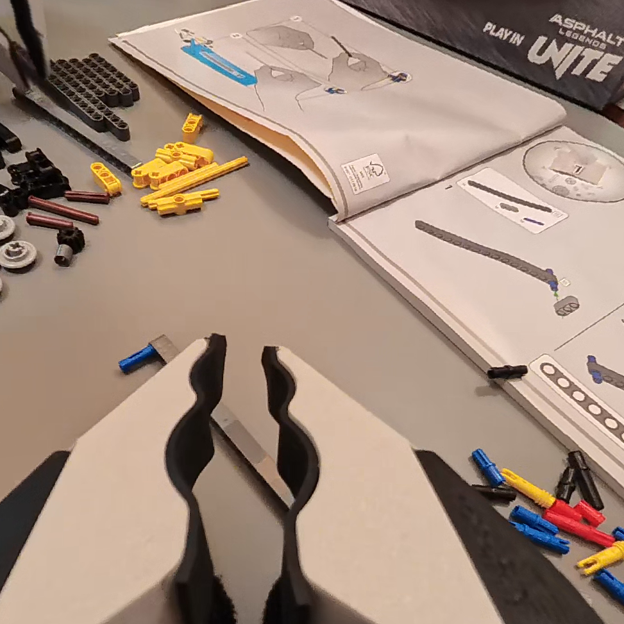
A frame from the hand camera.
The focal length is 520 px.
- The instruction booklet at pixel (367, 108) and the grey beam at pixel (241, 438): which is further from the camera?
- the instruction booklet
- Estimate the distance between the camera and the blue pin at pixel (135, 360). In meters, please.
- 0.212m
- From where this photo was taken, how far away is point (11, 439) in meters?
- 0.184m
